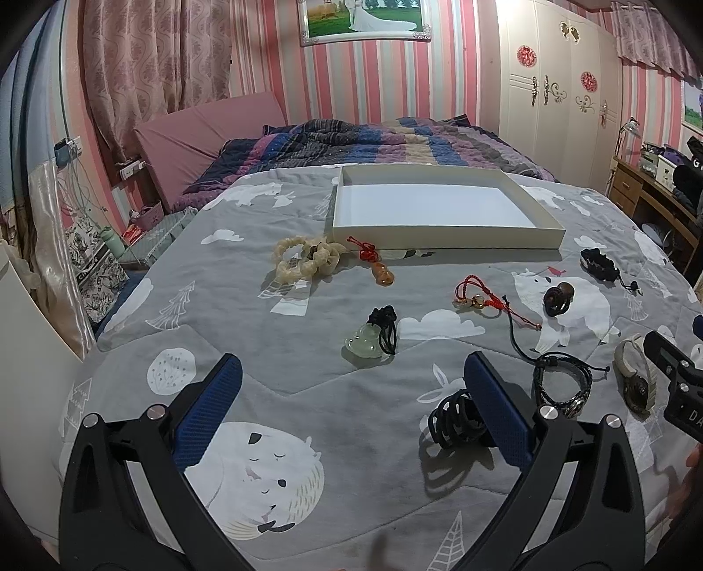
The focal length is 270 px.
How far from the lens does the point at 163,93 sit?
1.076 meters

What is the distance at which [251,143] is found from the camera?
5.111 feet

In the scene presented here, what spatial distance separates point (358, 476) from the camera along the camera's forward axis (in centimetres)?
14.4

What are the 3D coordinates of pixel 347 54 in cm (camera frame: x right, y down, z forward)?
(-3.5, -239.0, 212.3)

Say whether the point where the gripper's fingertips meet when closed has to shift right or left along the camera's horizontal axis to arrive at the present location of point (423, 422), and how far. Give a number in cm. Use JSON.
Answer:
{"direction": "right", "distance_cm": 5.2}

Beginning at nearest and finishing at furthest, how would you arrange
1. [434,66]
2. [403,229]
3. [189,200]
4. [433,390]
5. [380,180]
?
[433,390] < [403,229] < [380,180] < [189,200] < [434,66]

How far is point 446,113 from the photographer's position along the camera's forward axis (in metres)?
2.429

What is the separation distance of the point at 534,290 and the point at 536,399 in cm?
13.8

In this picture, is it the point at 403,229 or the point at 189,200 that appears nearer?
the point at 403,229

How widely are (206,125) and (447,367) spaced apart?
2077mm

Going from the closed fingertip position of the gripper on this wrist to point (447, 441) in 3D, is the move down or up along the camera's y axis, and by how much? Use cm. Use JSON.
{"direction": "down", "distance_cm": 6.5}

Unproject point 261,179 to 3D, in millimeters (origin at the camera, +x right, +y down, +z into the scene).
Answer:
(-206, -231, 569)

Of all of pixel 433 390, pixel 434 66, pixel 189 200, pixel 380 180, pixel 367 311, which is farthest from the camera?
pixel 434 66

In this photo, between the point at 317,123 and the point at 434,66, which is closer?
the point at 317,123

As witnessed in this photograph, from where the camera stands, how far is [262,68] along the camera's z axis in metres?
2.226

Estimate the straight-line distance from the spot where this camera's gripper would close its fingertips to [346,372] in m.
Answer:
0.086

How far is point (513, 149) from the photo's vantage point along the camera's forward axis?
61.76 inches

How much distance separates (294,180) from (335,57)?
8.881 feet

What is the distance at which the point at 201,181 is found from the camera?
1.368 metres

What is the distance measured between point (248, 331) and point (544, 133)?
9.511 ft

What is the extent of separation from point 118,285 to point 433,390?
3.419 ft

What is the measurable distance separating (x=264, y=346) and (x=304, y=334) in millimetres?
39

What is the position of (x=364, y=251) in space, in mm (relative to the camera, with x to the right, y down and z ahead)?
(15, -34, 308)

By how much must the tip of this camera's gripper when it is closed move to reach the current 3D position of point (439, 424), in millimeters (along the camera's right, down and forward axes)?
(55, 53, 13)

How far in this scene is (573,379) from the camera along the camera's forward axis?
0.171 meters

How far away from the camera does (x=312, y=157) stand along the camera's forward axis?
1.467 meters

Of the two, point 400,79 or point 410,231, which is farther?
point 400,79
